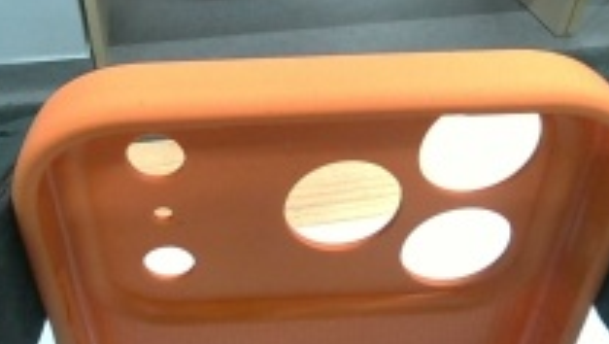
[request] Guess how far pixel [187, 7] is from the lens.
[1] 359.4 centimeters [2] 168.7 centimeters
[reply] 2
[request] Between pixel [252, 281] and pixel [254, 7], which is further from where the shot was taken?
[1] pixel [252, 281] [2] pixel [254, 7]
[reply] 2
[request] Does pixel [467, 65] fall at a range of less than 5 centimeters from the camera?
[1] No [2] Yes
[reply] 1
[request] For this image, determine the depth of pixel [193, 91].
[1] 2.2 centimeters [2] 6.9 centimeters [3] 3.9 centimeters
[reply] 2
